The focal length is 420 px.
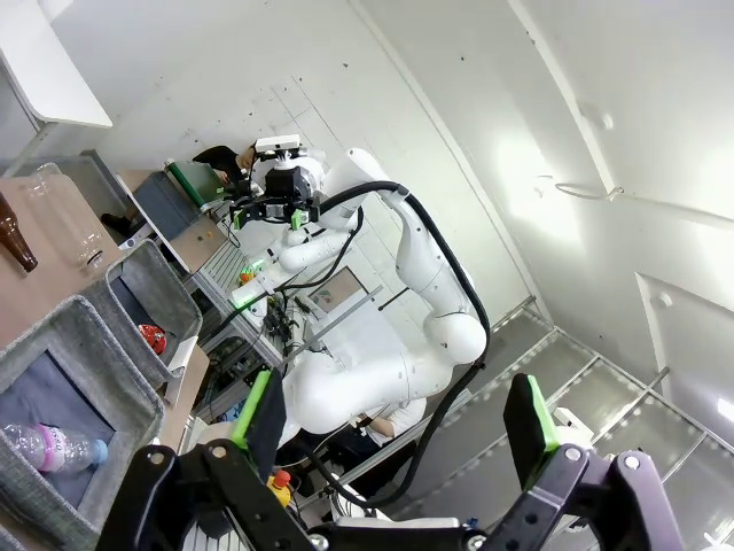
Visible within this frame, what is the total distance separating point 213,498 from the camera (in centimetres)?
9.3

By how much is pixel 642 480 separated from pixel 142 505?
0.12 meters

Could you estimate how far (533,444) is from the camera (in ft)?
0.35

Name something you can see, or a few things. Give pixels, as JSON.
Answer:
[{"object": "red can", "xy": [153, 339]}]

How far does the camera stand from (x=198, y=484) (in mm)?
92

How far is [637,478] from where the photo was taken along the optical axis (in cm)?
7.7

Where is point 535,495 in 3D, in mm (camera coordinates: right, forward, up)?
(39, 77, -46)

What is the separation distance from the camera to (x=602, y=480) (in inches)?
3.30

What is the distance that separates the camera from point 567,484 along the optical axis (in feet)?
0.26

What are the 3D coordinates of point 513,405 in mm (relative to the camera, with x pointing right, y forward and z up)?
(53, 132, -41)

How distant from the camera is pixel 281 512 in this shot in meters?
0.08

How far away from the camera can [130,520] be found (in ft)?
0.23
